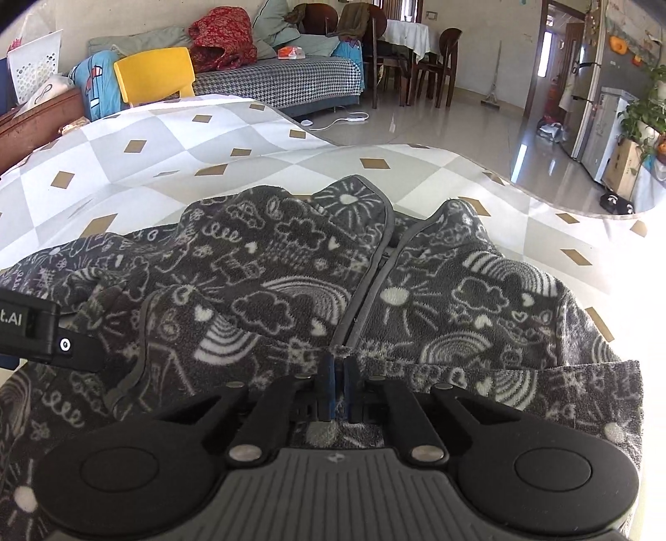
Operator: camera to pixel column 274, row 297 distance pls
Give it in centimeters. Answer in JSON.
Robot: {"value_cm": 19.6}
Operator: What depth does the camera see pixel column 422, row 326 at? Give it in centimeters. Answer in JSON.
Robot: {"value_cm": 19.3}
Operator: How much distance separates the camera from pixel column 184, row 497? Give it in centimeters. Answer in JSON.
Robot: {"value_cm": 4.1}
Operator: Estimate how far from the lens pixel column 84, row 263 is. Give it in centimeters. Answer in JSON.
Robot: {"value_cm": 22.7}
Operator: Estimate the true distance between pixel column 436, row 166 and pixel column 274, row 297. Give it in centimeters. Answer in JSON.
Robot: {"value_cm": 41.8}
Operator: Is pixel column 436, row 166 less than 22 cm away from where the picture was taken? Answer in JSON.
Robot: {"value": false}
